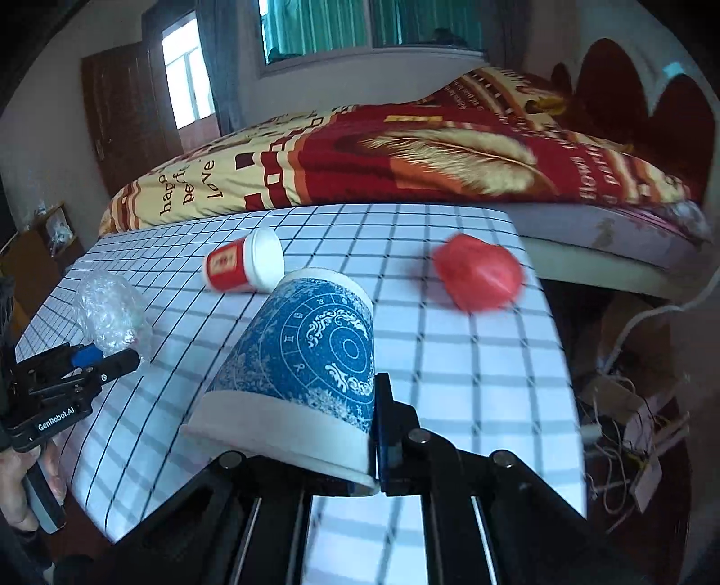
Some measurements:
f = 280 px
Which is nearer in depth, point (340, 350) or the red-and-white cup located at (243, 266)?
That's point (340, 350).

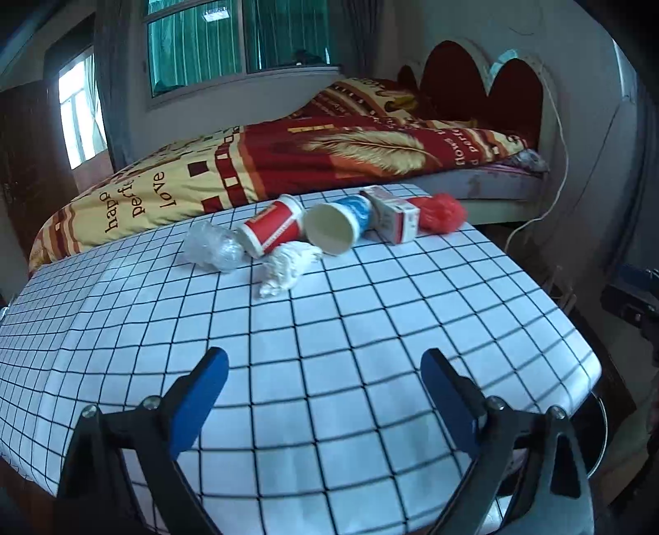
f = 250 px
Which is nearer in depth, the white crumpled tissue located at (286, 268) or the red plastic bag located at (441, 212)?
That's the white crumpled tissue.

